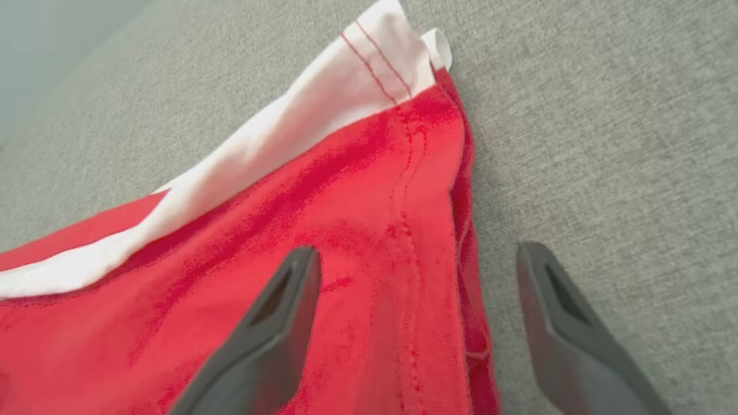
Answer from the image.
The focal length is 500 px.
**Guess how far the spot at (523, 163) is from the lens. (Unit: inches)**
5.2 inches

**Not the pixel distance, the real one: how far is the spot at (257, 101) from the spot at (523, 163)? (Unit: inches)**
4.8 inches

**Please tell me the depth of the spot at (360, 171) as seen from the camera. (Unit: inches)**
5.7 inches

